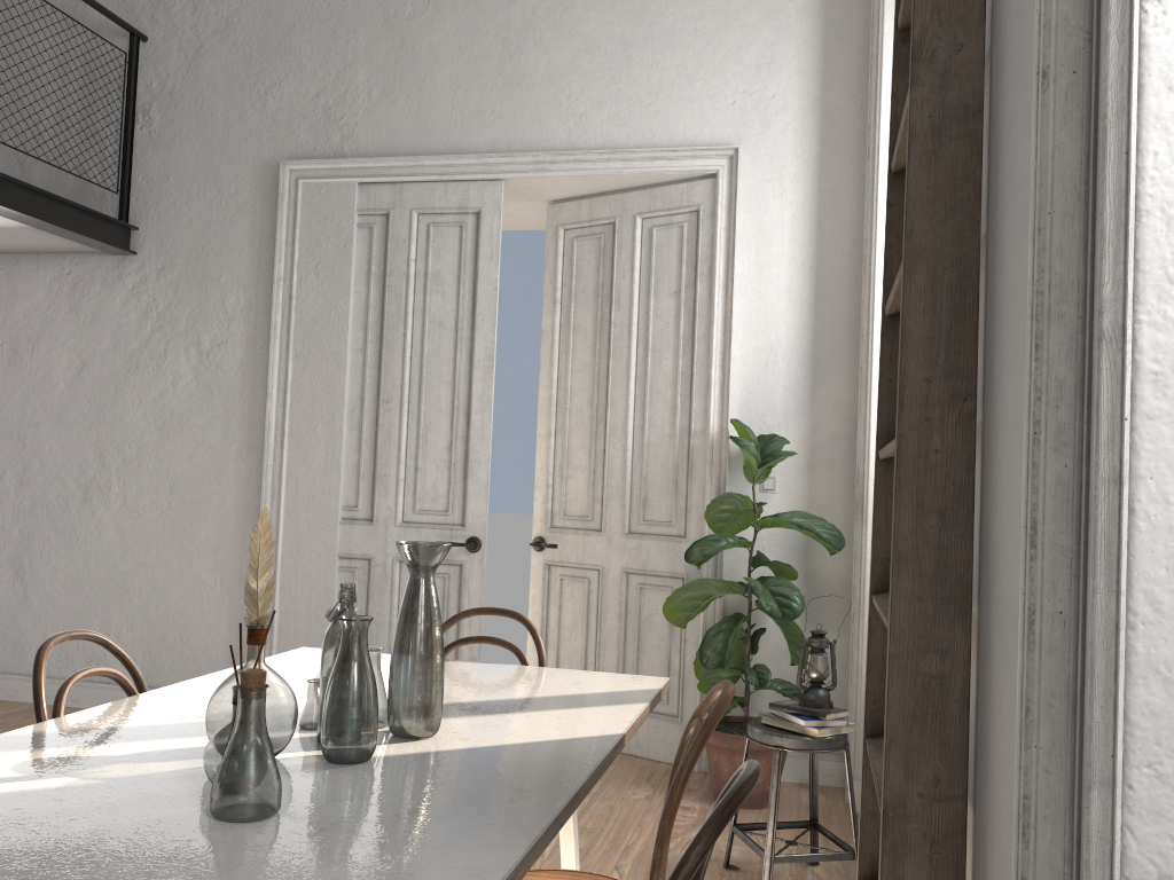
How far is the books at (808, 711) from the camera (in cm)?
337.9
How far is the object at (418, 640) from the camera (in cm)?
203.6
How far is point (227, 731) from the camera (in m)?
1.580
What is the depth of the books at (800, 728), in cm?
339.1
